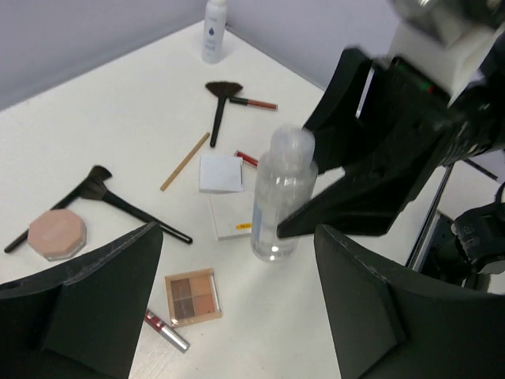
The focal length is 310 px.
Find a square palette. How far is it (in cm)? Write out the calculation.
Location: (192, 296)
Edge pixels: (187, 272), (197, 322)
Size in pixels = √((197 - 187)² + (322 - 272)²) = 51 px
Actual size ≈ 6.7 cm
Distance from the camera = focal length × actual size / size in pixels = 310 × 6.7 / 51 = 40.7 cm
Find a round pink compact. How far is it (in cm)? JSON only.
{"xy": [55, 233], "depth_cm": 40.2}
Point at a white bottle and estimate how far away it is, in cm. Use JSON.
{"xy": [213, 31], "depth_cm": 64.2}
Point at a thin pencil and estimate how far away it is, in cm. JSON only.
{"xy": [185, 160], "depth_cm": 54.0}
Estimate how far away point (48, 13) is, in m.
0.522
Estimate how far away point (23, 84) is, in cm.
56.4
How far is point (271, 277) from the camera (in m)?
0.457
